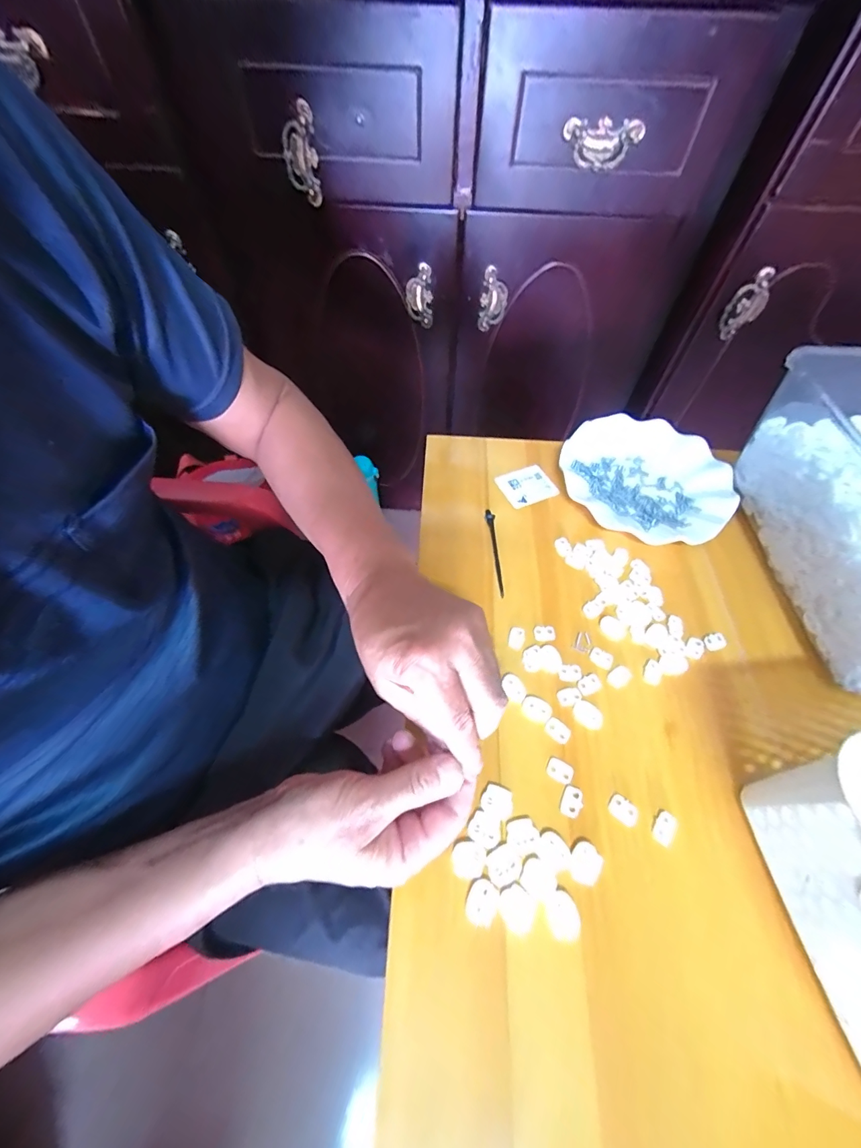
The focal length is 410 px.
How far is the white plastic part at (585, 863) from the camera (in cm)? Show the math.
Edge pixels: (585, 840), (585, 886)
Real span: about 3.2 cm
Apparent span = 886 - 840 = 46 px
Depth = focal length * real span / apparent span = 410 * 3.2 / 46 = 28.5 cm
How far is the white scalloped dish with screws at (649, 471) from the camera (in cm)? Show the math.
Edge pixels: (562, 447), (735, 512)
Real span: about 21.0 cm
Apparent span = sqrt((735 - 562)^2 + (512 - 447)^2) = 185 px
Depth = focal length * real span / apparent span = 410 * 21.0 / 185 = 46.5 cm
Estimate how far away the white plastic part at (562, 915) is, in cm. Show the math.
Edge pixels: (556, 888), (570, 942)
Real span: about 3.6 cm
Apparent span = sqrt((570 - 556)^2 + (942 - 888)^2) = 56 px
Depth = focal length * real span / apparent span = 410 * 3.6 / 56 = 26.4 cm
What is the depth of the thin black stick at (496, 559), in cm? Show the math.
Edge pixels: (487, 509), (504, 596)
Real span: about 9.1 cm
Apparent span = sqrt((504 - 487)^2 + (596 - 509)^2) = 89 px
Depth = focal length * real span / apparent span = 410 * 9.1 / 89 = 41.9 cm
